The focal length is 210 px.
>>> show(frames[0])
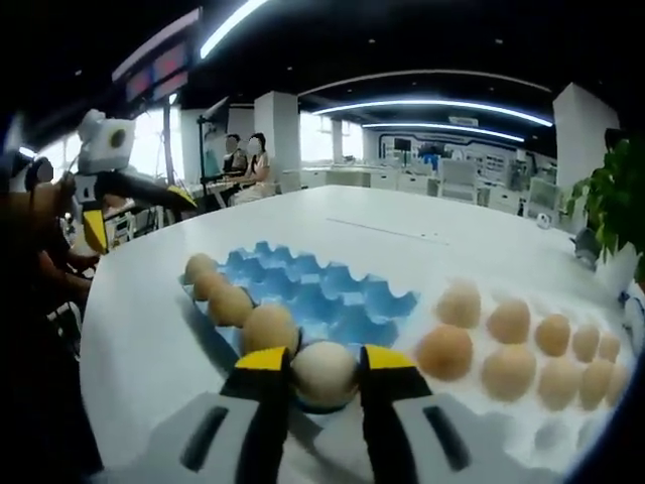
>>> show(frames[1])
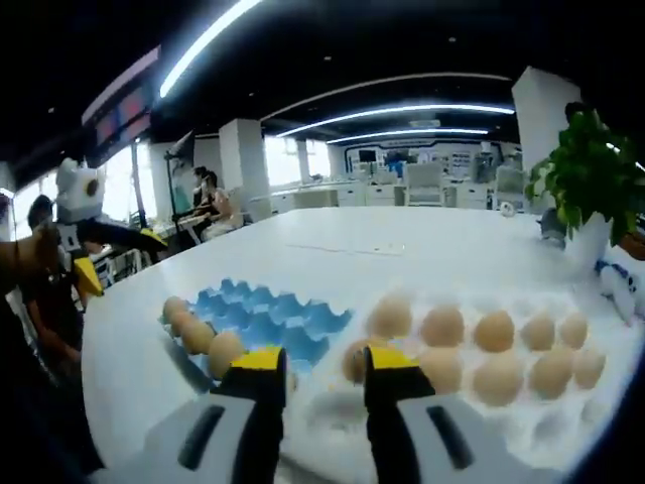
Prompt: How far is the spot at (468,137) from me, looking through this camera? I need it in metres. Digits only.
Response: 4.85

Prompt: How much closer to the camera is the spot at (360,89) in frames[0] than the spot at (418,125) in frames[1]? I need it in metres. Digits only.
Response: 1.39

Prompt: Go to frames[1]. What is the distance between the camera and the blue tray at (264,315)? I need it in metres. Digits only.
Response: 0.21

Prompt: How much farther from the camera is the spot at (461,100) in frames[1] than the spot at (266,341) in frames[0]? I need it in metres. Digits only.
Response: 2.81

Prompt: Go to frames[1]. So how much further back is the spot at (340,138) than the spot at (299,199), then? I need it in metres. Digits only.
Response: 2.77

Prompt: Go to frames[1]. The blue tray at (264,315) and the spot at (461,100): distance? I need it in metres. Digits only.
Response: 5.13

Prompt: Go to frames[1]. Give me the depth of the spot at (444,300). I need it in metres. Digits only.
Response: 0.19

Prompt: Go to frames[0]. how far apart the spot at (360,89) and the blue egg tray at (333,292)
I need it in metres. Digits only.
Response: 4.97

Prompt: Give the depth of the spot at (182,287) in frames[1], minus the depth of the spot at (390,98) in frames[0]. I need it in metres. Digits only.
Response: -3.46

